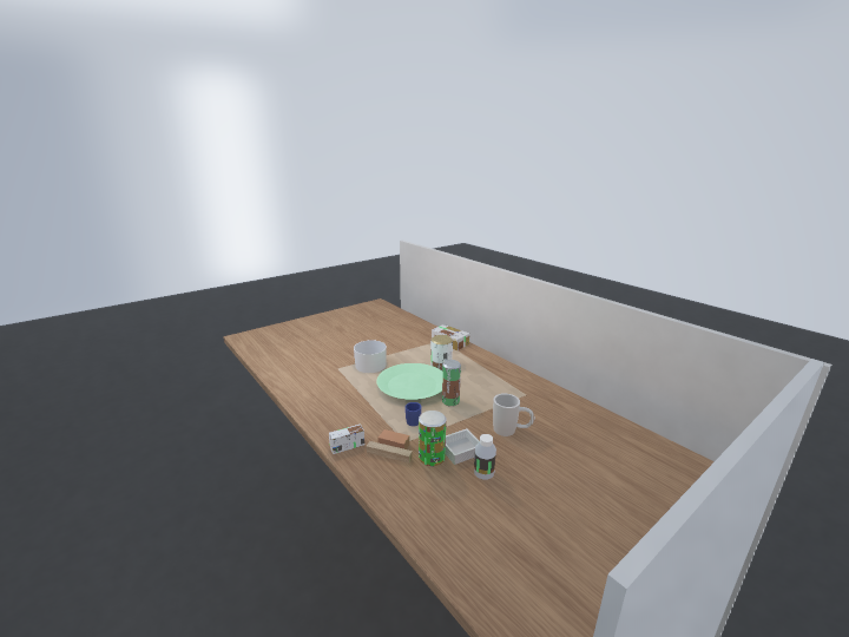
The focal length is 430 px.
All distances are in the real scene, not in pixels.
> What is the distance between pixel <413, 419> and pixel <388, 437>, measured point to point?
approximately 4.0 inches
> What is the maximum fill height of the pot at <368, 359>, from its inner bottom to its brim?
approximately 2.7 inches
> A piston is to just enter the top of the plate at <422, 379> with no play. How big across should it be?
approximately 8.8 inches
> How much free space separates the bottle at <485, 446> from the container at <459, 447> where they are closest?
approximately 1.2 inches
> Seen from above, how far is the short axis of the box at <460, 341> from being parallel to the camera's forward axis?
approximately 42°
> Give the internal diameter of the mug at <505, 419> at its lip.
approximately 2.4 inches
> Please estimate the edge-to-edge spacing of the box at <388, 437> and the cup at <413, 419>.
approximately 2.7 inches
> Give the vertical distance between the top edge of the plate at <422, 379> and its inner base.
approximately 0.7 inches
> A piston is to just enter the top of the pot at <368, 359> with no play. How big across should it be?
approximately 4.3 inches
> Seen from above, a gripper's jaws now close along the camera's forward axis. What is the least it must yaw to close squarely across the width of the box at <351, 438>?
approximately 27°
